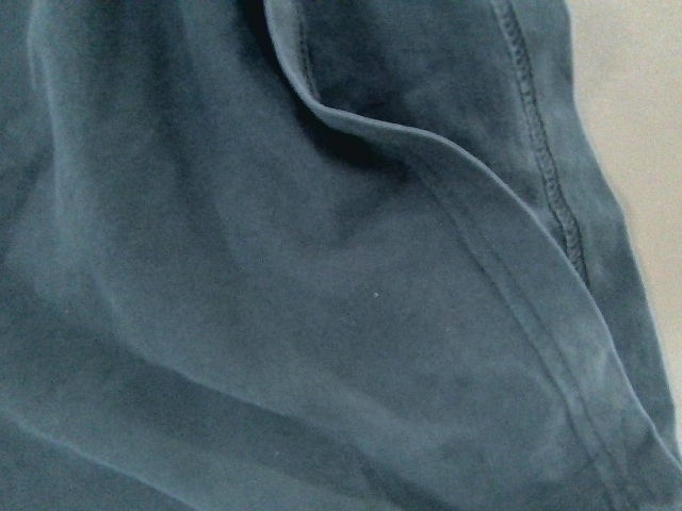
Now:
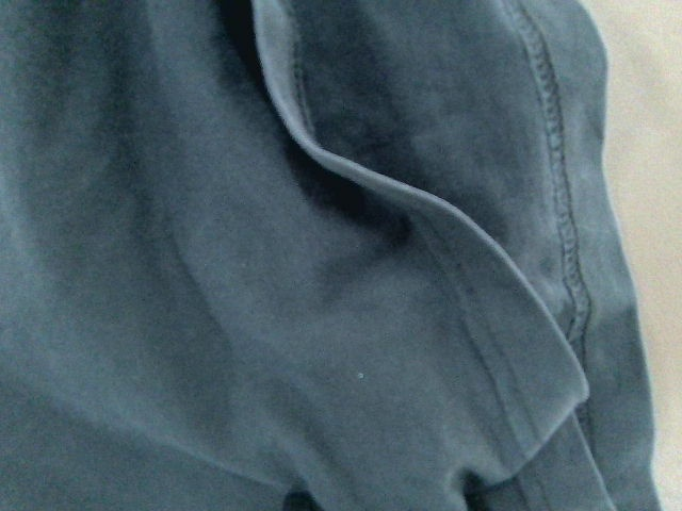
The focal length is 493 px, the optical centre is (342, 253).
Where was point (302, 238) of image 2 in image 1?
[314, 189]
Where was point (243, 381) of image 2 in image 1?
[272, 313]
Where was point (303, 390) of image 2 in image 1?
[322, 317]
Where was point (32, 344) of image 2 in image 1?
[98, 291]
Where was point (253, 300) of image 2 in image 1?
[276, 244]
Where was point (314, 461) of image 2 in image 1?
[335, 378]
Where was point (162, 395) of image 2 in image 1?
[206, 328]
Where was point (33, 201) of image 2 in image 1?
[93, 171]
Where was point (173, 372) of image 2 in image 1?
[214, 308]
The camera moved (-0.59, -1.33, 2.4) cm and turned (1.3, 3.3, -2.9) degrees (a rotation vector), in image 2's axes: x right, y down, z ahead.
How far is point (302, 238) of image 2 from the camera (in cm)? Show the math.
In image 1: (314, 189)
Lens distortion: small
Corrected for the turn = (314, 189) rotated by (-1.3, -3.3, 2.9) degrees = (289, 198)
Disparity in y = 198 - 238 = -40 px
Pixels from centre = 198 - 253 = -55 px
Depth = (focal length × move down - pixels from centre × move ahead) / disparity = (493 × (-1.33) - (-55) × 2.4) / (-40) = (-655.69 - (-132)) / (-40) = -523.69 / (-40) = 13.1 cm
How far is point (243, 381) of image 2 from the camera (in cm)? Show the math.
In image 1: (272, 313)
Lens distortion: small
Corrected for the turn = (272, 313) rotated by (-1.3, -3.3, 2.9) degrees = (239, 321)
Disparity in y = 321 - 381 = -60 px
Pixels from centre = 321 - 253 = 68 px
Depth = (focal length × move down - pixels from centre × move ahead) / disparity = (493 × (-1.33) - 68 × 2.4) / (-60) = (-655.69 - 163.2) / (-60) = -818.89 / (-60) = 13.6 cm
